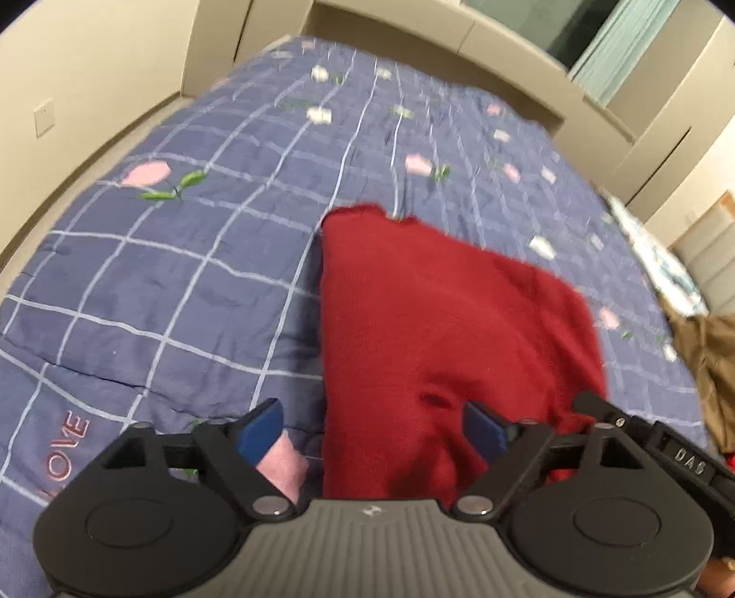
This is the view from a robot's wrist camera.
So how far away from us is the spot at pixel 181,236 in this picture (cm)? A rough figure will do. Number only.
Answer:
24
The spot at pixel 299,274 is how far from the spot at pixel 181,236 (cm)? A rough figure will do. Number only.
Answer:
10
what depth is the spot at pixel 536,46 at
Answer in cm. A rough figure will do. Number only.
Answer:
170
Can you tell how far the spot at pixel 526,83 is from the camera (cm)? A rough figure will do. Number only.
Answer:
134
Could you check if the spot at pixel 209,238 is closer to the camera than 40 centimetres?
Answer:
yes
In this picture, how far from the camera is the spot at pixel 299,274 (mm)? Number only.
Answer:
262
